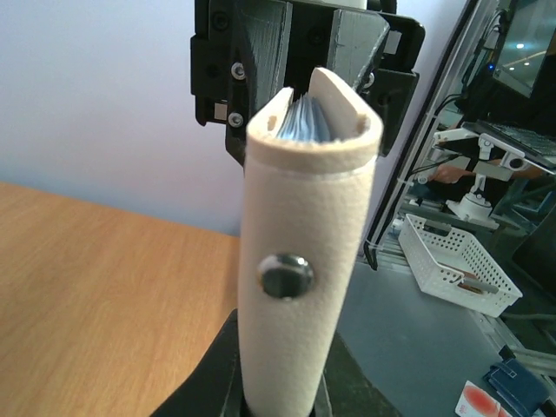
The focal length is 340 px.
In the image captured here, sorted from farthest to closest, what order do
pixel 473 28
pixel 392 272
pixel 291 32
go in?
pixel 392 272 > pixel 473 28 > pixel 291 32

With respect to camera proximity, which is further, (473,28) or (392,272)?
(392,272)

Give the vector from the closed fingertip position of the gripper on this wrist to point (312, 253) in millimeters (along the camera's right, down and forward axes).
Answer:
(4, -28, -54)

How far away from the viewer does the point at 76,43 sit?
65.8cm

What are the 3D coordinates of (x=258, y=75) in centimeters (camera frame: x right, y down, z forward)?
(-0.5, -4.0, 10.5)

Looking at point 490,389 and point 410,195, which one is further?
point 410,195

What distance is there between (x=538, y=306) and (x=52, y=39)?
2175 mm

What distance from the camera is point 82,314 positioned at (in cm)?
49.9

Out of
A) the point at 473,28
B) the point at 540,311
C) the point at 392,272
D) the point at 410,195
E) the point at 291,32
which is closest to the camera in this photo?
the point at 291,32

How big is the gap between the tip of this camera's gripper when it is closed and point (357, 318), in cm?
61.3

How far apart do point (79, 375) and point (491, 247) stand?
55.69 inches

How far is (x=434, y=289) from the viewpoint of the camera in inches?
30.84

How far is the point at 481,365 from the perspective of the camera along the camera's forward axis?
2.071 feet

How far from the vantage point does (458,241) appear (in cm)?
103.0

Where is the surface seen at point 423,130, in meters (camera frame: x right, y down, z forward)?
(0.321, -0.163, 0.733)

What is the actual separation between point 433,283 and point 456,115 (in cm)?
37.5

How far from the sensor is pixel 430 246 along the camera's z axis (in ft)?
3.40

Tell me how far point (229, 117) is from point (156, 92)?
0.62 meters

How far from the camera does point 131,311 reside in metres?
0.53

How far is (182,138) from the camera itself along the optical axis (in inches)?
29.19

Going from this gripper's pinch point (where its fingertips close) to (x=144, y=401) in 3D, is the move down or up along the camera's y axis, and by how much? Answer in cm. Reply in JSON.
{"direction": "down", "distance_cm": 20.7}

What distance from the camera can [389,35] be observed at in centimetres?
15.0

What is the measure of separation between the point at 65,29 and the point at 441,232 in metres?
1.08

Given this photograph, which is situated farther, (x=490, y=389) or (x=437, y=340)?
(x=437, y=340)

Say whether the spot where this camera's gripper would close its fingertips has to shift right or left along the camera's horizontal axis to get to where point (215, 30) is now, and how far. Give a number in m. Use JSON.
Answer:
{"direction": "left", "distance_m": 0.027}

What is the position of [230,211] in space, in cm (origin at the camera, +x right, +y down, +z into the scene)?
(-10.7, 1.3, 82.0)

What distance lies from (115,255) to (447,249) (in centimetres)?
92.1
